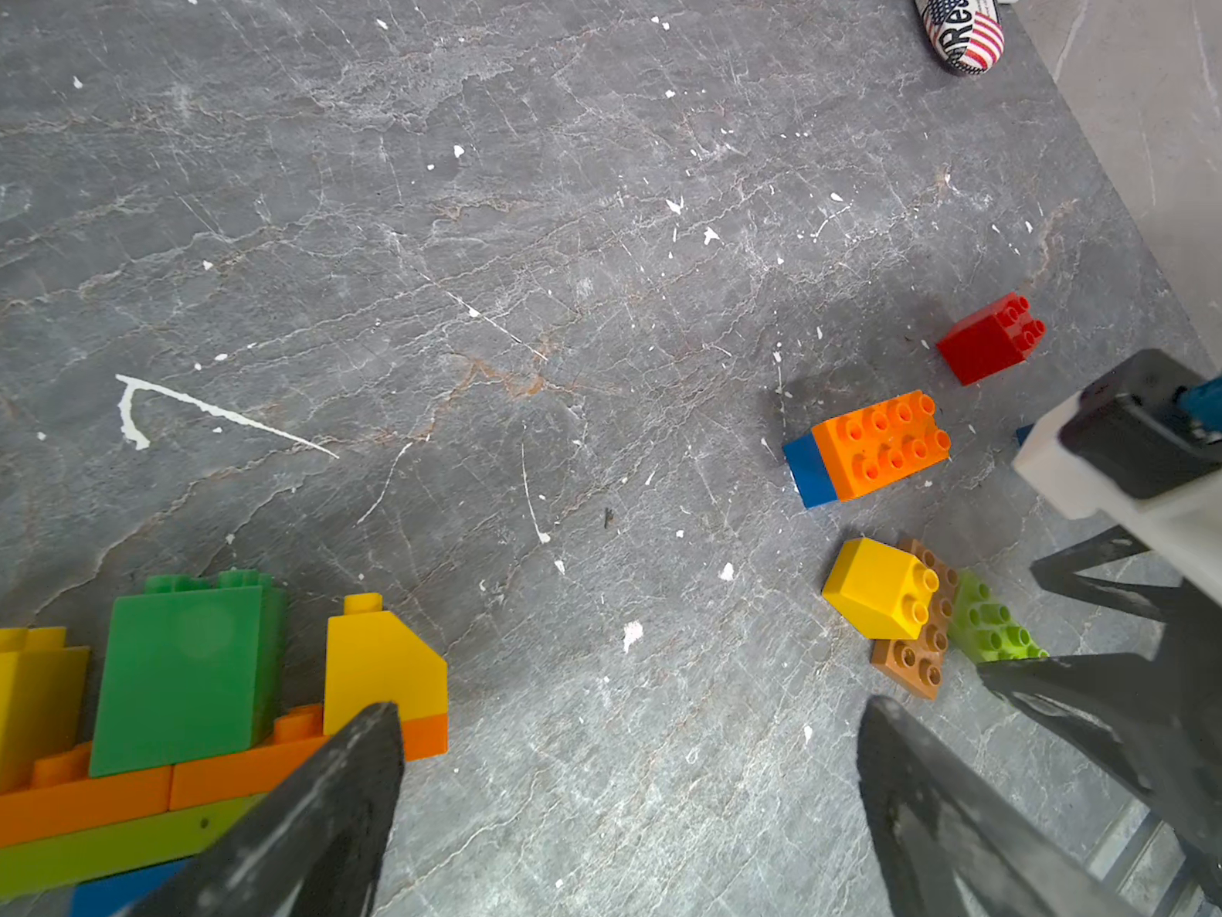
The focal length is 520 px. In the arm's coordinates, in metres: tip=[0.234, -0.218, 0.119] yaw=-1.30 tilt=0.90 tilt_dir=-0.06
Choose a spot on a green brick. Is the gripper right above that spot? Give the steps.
Green brick: at (191, 677)
Going straight down, the gripper lands at: (519, 697)
Gap right in the image ≈ -0.089 m
Gap up in the image ≈ 0.008 m
Image right, in the arm's axes = (cos(yaw), sin(yaw)) = (cos(-1.30), sin(-1.30)) = (0.267, -0.964)
Image up, in the arm's axes = (-sin(yaw), cos(yaw)) = (0.964, 0.267)
Move = gap right × image right + gap up × image up = -0.089 × (0.267, -0.964) + 0.008 × (0.964, 0.267) = (-0.016, 0.088) m
Target = tip + move = (0.234, -0.218) + (-0.016, 0.088) = (0.218, -0.130) m
Length of the move = √((-0.016)² + 0.088²) = 0.089 m
Lined up (within 0.02 m)? 0.089 ≥ 0.02, so no
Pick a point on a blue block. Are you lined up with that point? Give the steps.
Blue block: at (809, 487)
Going straight down, the gripper lands at: (519, 697)
Gap right in the image ≈ 0.130 m
Gap up in the image ≈ 0.082 m
Image right, in the arm's axes = (cos(yaw), sin(yaw)) = (cos(-1.30), sin(-1.30)) = (0.267, -0.964)
Image up, in the arm's axes = (-sin(yaw), cos(yaw)) = (0.964, 0.267)
Move = gap right × image right + gap up × image up = 0.130 × (0.267, -0.964) + 0.082 × (0.964, 0.267) = (0.114, -0.103) m
Target = tip + move = (0.234, -0.218) + (0.114, -0.103) = (0.348, -0.321) m
Length of the move = √(0.114² + (-0.103)²) = 0.154 m
Lined up (within 0.02 m)? 0.154 ≥ 0.02, so no
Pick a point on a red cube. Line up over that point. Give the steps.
Red cube: at (994, 339)
Going straight down, the gripper lands at: (519, 697)
Gap right in the image ≈ 0.256 m
Gap up in the image ≈ 0.171 m
Image right, in the arm's axes = (cos(yaw), sin(yaw)) = (cos(-1.30), sin(-1.30)) = (0.267, -0.964)
Image up, in the arm's axes = (-sin(yaw), cos(yaw)) = (0.964, 0.267)
Move = gap right × image right + gap up × image up = 0.256 × (0.267, -0.964) + 0.171 × (0.964, 0.267) = (0.233, -0.201) m
Target = tip + move = (0.234, -0.218) + (0.233, -0.201) = (0.467, -0.419) m
Length of the move = √(0.233² + (-0.201)²) = 0.308 m
Lined up before the move (within 0.02 m)? 0.308 ≥ 0.02, so no
